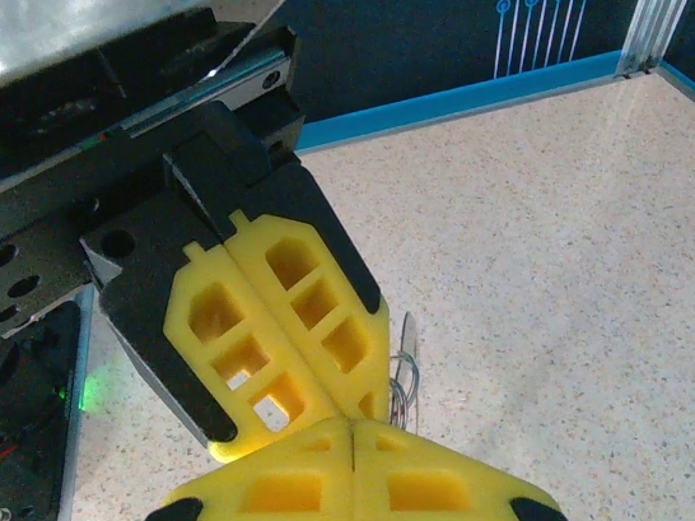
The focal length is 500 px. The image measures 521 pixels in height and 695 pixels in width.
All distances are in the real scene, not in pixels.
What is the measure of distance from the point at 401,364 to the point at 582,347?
147mm

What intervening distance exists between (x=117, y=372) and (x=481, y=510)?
1.414 feet

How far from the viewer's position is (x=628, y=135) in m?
0.557

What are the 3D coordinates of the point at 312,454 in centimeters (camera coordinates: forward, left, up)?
(7.6, 0.5, -2.9)

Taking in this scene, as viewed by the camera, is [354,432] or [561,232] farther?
[561,232]

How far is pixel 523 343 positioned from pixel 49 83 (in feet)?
1.320

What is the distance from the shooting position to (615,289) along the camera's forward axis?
43.2 centimetres

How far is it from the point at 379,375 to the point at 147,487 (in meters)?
0.324

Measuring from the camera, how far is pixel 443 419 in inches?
14.76

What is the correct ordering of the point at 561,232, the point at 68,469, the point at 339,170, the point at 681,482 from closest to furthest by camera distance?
the point at 681,482, the point at 68,469, the point at 561,232, the point at 339,170

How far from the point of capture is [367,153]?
1.908 ft

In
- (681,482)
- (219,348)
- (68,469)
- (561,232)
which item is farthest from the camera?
(561,232)

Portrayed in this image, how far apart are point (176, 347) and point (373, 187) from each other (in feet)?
1.520

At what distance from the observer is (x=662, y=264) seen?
0.443 m

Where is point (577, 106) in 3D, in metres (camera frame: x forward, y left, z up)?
(0.600, -0.279, 0.187)

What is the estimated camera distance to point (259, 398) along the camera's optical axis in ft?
0.339

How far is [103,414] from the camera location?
0.404 meters

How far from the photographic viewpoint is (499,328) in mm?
419

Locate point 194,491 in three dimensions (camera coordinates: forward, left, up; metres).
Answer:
(0.065, 0.020, -0.030)

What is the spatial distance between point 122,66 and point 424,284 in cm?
40.4

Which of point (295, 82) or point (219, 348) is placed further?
point (295, 82)

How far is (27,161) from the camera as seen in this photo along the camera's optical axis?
80 millimetres

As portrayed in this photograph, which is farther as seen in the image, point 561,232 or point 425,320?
point 561,232
